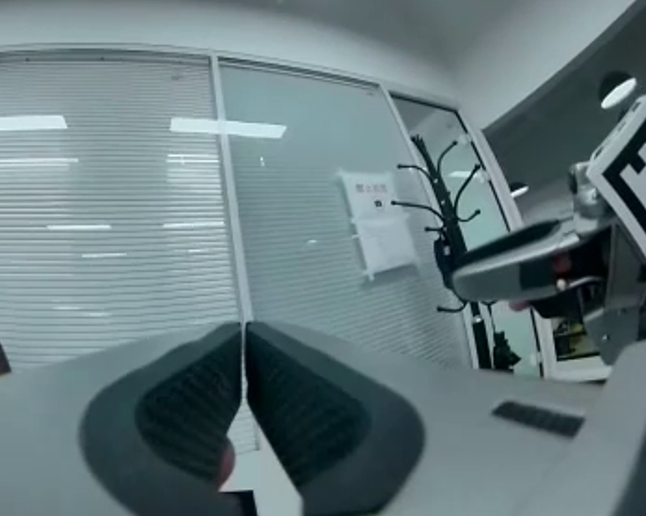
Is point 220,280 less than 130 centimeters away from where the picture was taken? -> Yes.
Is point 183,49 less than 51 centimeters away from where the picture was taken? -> No.
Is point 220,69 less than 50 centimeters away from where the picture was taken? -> No.
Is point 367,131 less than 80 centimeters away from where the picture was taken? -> No.
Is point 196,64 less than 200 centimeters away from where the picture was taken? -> Yes.
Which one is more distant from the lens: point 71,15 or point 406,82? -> Point 406,82.
